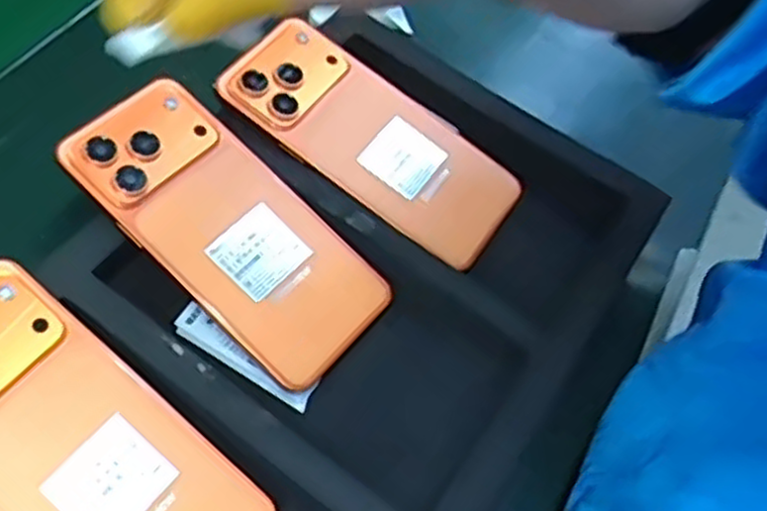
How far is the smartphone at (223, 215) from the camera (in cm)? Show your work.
Opposite edges: (105, 111), (350, 346)
Physical size across the line of sight ≈ 16.2 cm
Size in the image = √((350 − 105)² + (346 − 111)²) = 339 px
Focal length ≈ 750 px
Distance = focal length × physical size ÷ size in the image = 750 × 16.2 ÷ 339 = 35.8 cm
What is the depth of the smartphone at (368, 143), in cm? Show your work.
Opposite edges: (249, 50), (497, 231)
Physical size across the line of sight ≈ 16.4 cm
Size in the image = √((497 − 249)² + (231 − 50)²) = 307 px
Distance = focal length × physical size ÷ size in the image = 750 × 16.4 ÷ 307 = 40.1 cm
